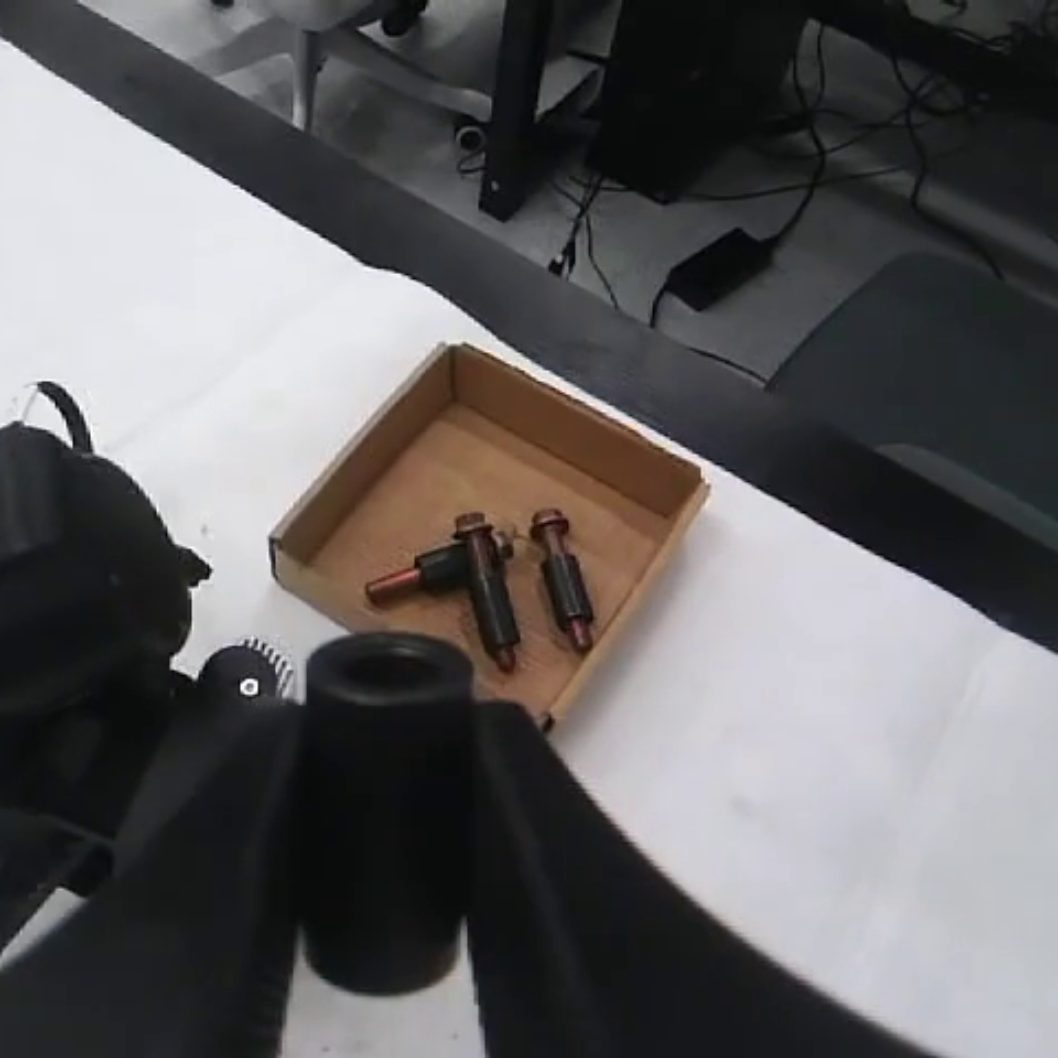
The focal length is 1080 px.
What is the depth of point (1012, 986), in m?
0.43
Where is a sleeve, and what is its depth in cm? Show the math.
Location: (380, 882)
Edge pixels: (379, 995), (391, 634)
Span in pixels = √((391 − 379)² + (995 − 634)²) = 361 px
Physical span ≈ 3.6 cm
Distance from the camera = focal length × physical span / span in pixels = 1080 × 3.6 / 361 = 10.8 cm
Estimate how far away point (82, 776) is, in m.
0.32
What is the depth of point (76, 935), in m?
0.07
